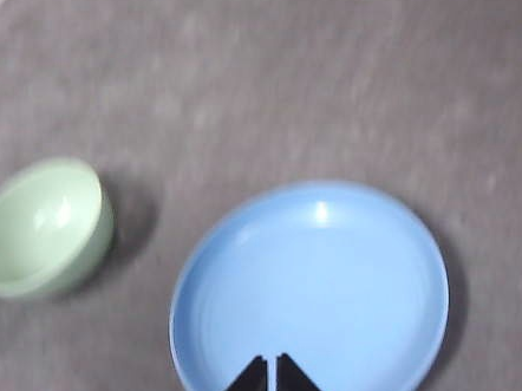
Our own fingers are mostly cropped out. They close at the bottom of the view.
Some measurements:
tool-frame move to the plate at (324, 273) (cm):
right 4.1, down 9.2, forward 26.0
